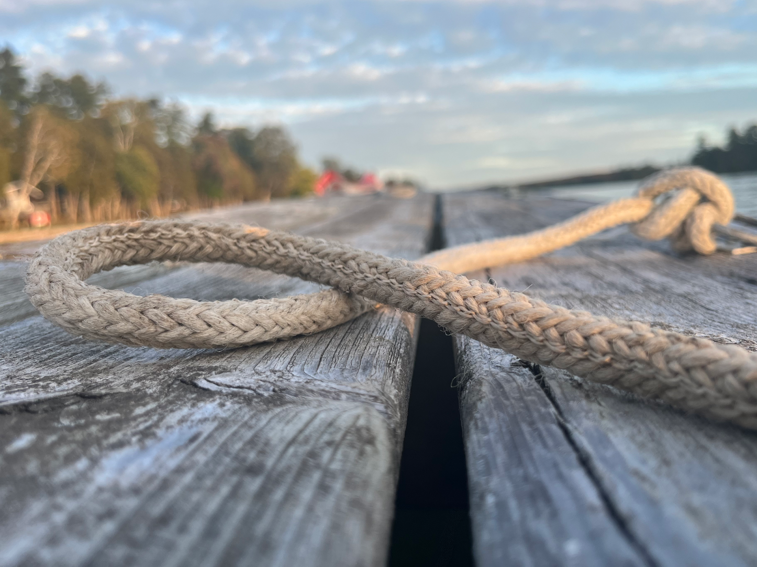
1. What distance separates the point at (140,454) from the camera? Answer in a sentence.
The distance between the lens and the point at (140,454) is 26.4cm.
2. For this image, determine the depth of the rope knot. Answer in a sentence.
Seen from the camera, the rope knot lies at a depth of 31.6cm.
3. Estimate the real-world distance between the point at (115,249) and the rope knot @ (686,208). Answer in a sentence.
The vector from the point at (115,249) to the rope knot @ (686,208) has a length of 27.0cm.
